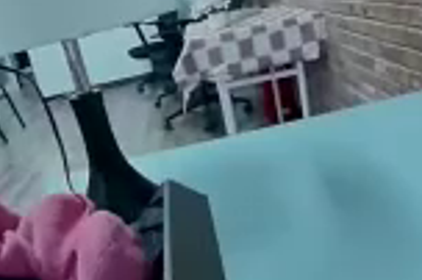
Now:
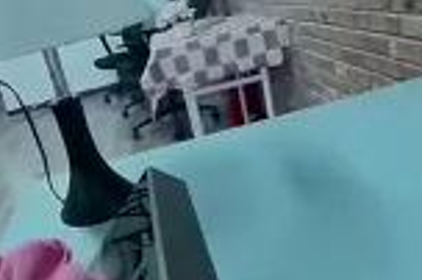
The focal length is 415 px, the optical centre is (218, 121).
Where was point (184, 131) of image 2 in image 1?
[217, 124]
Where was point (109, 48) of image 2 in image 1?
[144, 37]
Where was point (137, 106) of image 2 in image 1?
[170, 97]
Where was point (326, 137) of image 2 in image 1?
[364, 140]
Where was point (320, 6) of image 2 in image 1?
[360, 0]
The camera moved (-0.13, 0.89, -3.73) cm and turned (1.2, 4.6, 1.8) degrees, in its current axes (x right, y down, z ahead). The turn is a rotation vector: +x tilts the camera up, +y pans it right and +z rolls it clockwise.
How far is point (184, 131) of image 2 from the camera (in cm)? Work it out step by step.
Same point in image 1: (217, 124)
Lens distortion: small
With the camera's turn undone = (217, 124) rotated by (-1.2, -4.6, -1.8) degrees = (184, 133)
Parallax in y = 133 − 131 = 2 px, too small to triangulate
Depth by eye ≈ 282.8 cm
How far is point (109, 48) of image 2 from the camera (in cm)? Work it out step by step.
Same point in image 1: (144, 37)
Lens distortion: small
With the camera's turn undone = (144, 37) rotated by (-1.2, -4.6, -1.8) degrees = (107, 48)
Parallax in x = 107 − 109 = -2 px, too small to triangulate
Depth by eye ≈ 440.4 cm
